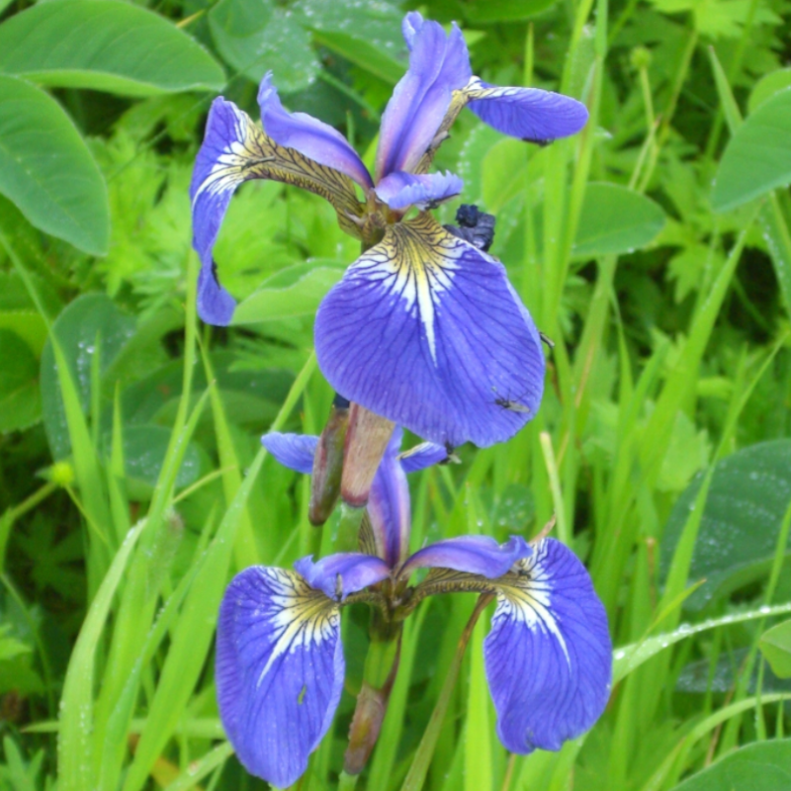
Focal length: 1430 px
Q: How wide is the purple iris flower near (406,267) where the fingers would close on it? Answer in a sentence.
A: The width across the purple iris flower near (406,267) works out to 9.1 cm.
Q: I'd like to know the width of the dried bud sheath near (328,464). Answer in a sentence.
A: Side to side, the width of the dried bud sheath near (328,464) is about 0.7 cm.
Q: Give an estimate of the overall length of the dried bud sheath near (328,464). Answer in a sentence.
A: The object referred to as the dried bud sheath near (328,464) is roughly 3.1 cm long.
Q: I want to know how far the dried bud sheath near (328,464) is from the camera. Answer in a sentence.
A: Looking through the camera, the dried bud sheath near (328,464) is about 33.4 cm away.
Q: Range to the purple iris flower near (406,267)? Answer in a sentence.
A: In camera coordinates, the purple iris flower near (406,267) has a depth of 30.5 cm.
